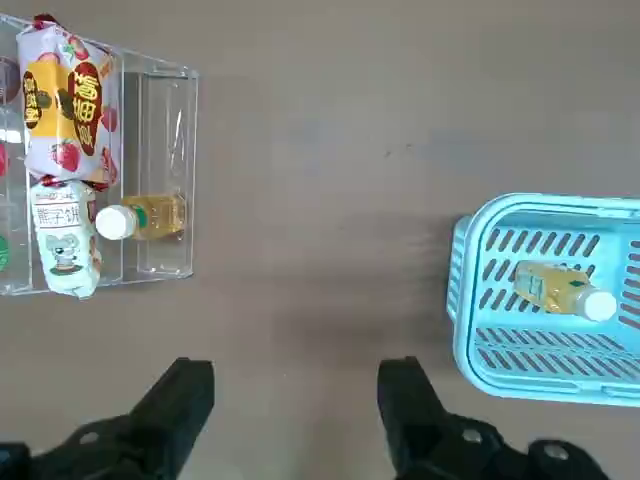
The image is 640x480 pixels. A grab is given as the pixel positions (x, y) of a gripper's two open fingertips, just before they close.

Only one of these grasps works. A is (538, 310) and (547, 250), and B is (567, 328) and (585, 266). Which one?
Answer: B

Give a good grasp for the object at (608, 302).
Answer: [[572, 322], [596, 277]]

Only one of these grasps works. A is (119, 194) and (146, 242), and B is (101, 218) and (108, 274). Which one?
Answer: A

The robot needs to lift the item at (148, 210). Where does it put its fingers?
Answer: [[125, 191], [126, 248]]

